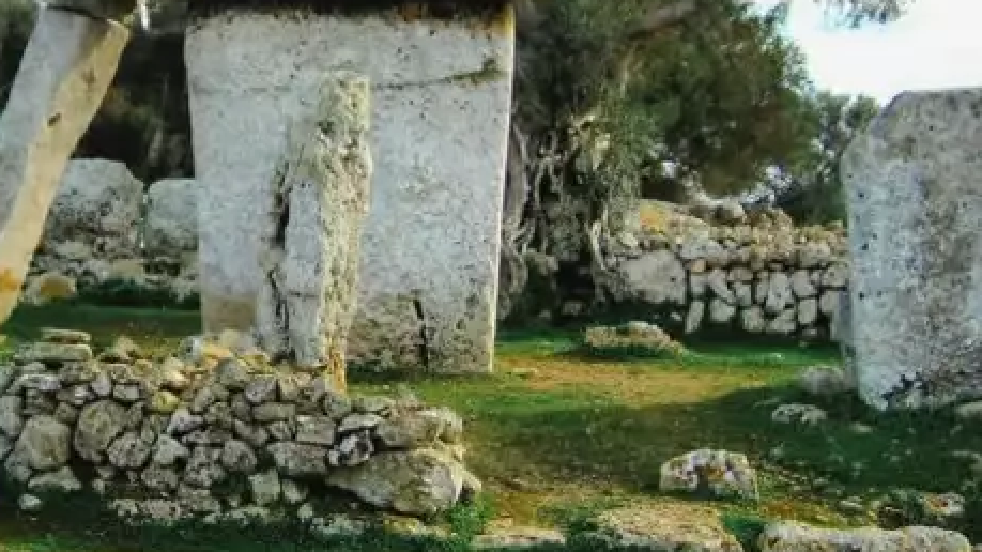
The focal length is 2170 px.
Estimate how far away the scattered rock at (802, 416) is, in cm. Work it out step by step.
Endpoints: (771, 412), (827, 417)
Actual size ≈ 31.0 cm
Size in pixels = √((827 - 771)² + (417 - 412)²) = 56 px
Depth = focal length · actual size / size in pixels = 2170 · 31.0 / 56 = 1201.2 cm
